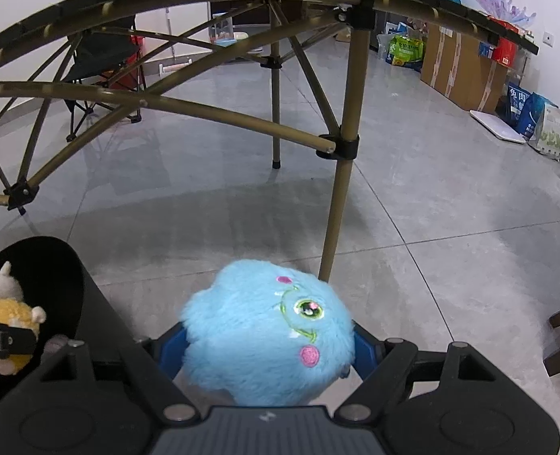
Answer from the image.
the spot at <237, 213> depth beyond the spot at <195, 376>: 58.3 cm
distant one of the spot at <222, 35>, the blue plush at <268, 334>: The spot at <222, 35>
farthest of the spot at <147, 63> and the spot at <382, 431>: The spot at <147, 63>
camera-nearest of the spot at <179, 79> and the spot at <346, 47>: The spot at <179, 79>
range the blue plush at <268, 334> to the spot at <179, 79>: 23.8 cm
